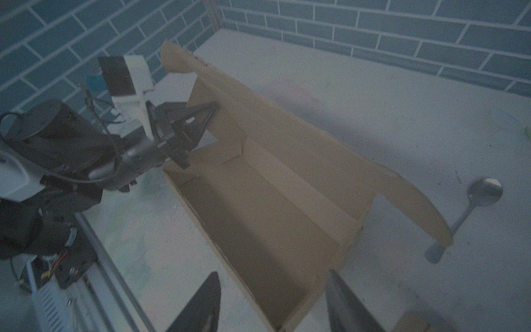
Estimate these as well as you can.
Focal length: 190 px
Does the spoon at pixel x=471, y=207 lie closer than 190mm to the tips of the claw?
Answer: Nope.
